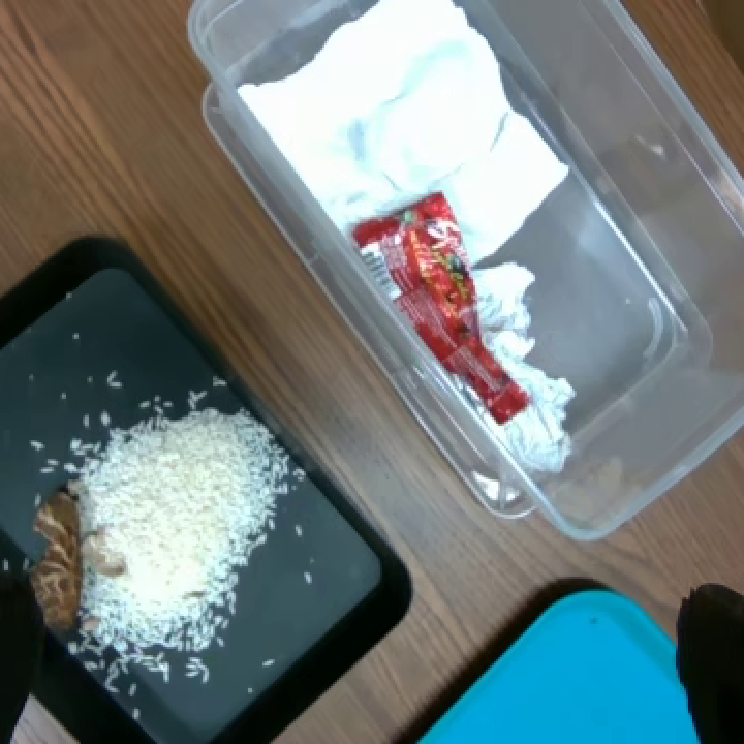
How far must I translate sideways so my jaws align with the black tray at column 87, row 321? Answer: 15.9 centimetres to the left
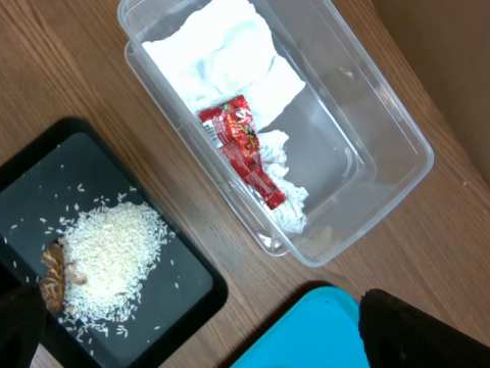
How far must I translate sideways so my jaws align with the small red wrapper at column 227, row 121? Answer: 2.5 centimetres to the right
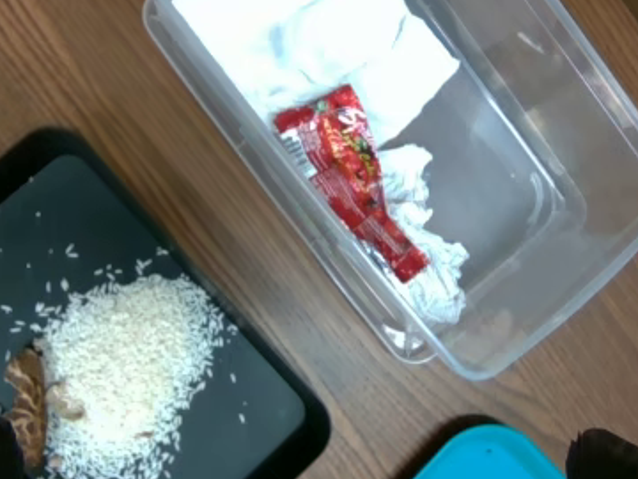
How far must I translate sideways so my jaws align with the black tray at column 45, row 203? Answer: 16.9 centimetres to the left
